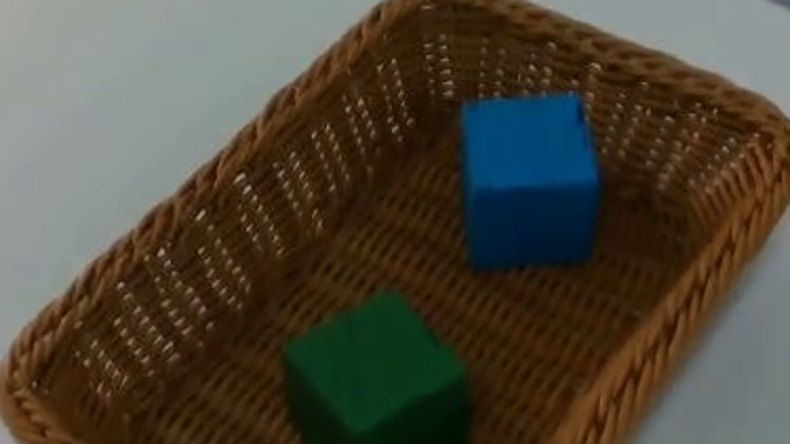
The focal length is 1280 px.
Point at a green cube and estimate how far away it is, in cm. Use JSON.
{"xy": [376, 390], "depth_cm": 44.1}
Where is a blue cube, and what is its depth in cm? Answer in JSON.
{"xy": [529, 163], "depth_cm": 50.5}
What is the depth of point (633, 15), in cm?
65.6
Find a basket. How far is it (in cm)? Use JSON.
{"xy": [140, 390], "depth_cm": 50.2}
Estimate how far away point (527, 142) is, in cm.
51.2
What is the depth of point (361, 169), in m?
0.57
